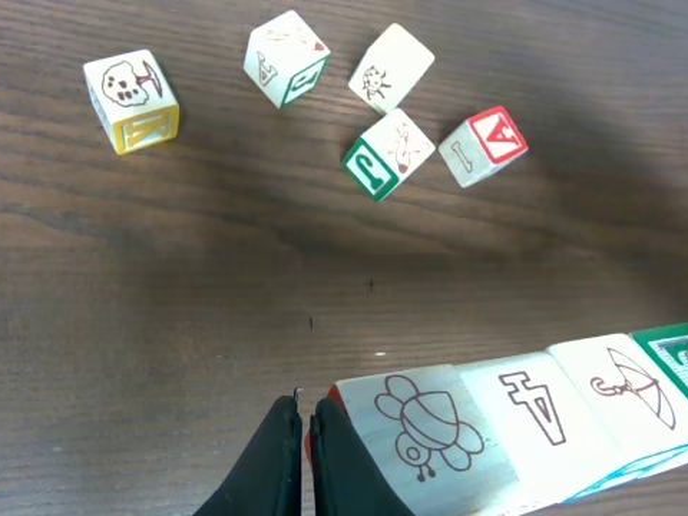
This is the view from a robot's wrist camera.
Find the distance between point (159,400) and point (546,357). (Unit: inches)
about 5.9 inches
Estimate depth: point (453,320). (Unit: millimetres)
about 252 millimetres
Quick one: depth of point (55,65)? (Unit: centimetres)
about 21.3 centimetres
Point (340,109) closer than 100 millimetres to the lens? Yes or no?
no
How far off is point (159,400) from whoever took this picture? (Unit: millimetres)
about 190 millimetres
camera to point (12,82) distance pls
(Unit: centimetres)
about 20.3 centimetres
